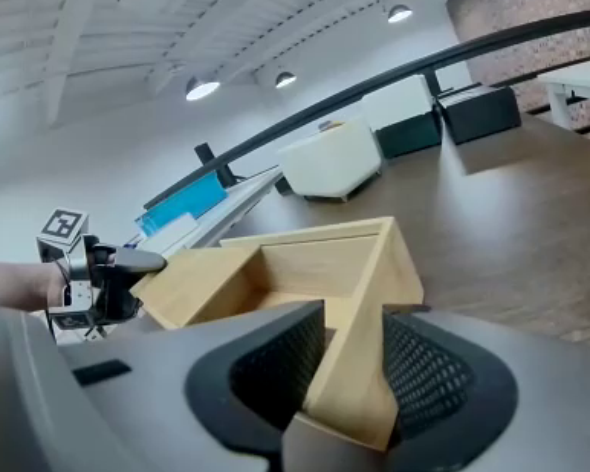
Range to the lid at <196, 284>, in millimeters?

255

